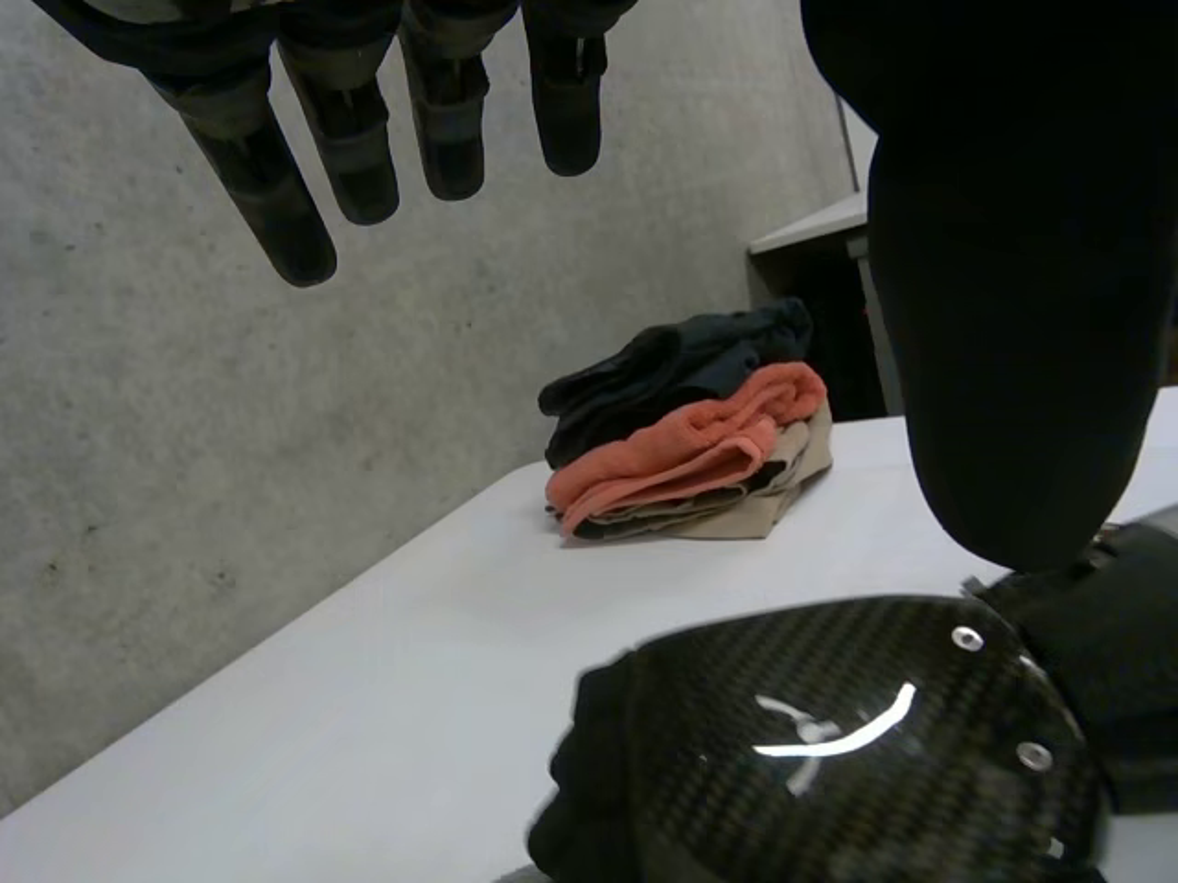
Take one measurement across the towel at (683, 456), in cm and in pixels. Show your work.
Physical span ≈ 26.2 cm
Edges: (563, 516), (824, 388)
Span in the image = √((824 − 563)² + (516 − 388)²) = 291 px
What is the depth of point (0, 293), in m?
0.566
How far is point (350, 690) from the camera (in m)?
0.543
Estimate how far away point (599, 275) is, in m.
1.236
